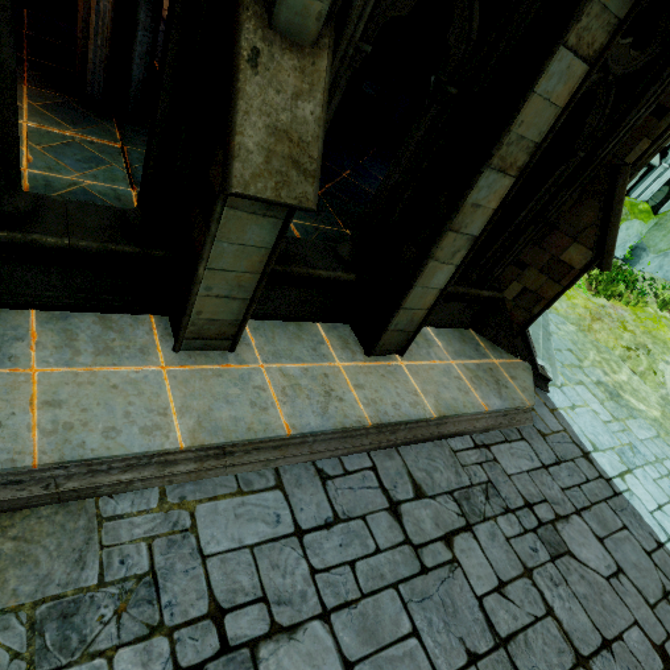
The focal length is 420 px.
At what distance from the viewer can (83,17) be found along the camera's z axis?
18.1 feet

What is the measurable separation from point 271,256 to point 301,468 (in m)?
2.24

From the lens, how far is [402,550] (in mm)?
4298

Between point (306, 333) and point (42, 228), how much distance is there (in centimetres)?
314

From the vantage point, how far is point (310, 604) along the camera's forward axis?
3.48 meters

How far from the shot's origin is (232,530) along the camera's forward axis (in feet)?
11.9

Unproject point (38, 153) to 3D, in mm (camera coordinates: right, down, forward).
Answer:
(-3443, -2089, 4790)

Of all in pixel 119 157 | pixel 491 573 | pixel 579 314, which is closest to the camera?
pixel 491 573

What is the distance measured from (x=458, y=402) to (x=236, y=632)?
4156mm

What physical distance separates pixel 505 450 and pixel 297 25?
5.77m

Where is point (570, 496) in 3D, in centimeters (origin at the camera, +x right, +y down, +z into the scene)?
(339, 237, 627)

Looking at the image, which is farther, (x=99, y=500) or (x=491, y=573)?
(x=491, y=573)

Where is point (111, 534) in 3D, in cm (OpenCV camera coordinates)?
(-180, 160, 314)

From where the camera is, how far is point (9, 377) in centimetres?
335

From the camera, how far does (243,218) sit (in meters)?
3.58

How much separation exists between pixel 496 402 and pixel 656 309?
981 cm

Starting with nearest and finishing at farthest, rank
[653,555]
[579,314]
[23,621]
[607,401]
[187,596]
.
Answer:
[23,621] → [187,596] → [653,555] → [607,401] → [579,314]

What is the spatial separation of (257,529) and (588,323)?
1099cm

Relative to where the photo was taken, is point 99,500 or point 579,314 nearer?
point 99,500

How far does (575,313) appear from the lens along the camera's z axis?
11749 mm

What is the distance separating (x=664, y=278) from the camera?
1526cm

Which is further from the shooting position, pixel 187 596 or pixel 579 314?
pixel 579 314

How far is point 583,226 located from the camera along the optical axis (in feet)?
21.9
